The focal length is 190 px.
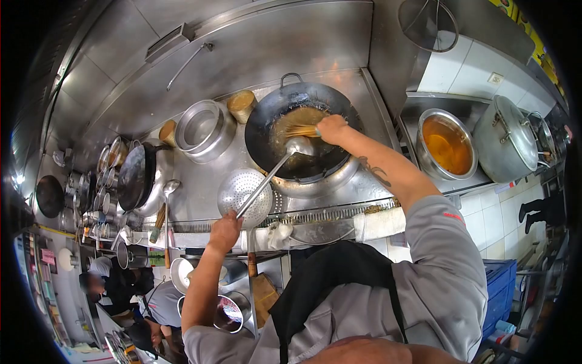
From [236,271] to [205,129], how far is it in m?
0.79

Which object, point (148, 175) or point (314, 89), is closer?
point (314, 89)

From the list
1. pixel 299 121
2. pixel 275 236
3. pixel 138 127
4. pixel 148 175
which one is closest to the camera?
pixel 275 236

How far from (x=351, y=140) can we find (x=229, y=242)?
0.41 m

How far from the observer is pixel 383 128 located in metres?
0.86

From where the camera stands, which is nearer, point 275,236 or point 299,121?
point 275,236

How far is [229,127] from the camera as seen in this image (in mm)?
961

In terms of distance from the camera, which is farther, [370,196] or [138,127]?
[138,127]

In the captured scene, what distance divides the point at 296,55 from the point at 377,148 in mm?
842

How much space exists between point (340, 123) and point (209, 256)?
0.49 metres

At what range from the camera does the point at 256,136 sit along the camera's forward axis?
2.419 ft

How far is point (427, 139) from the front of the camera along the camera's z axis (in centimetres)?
60.8

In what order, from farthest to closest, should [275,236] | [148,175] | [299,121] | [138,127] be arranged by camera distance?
[138,127] > [148,175] > [299,121] > [275,236]

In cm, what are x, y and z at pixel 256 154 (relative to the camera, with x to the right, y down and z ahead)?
(-13.8, -11.7, 69.3)

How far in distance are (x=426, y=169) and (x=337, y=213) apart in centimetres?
42.5

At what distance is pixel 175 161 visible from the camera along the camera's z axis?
1.04 metres

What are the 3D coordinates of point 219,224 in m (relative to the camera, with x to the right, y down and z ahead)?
(-0.211, 0.114, 0.500)

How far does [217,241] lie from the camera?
0.46 m

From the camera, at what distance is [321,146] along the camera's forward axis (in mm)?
710

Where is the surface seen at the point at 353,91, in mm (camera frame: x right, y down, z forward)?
(330, -514, 885)

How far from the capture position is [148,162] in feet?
2.81

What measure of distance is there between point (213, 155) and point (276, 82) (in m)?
0.57

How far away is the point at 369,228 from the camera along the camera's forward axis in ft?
2.19
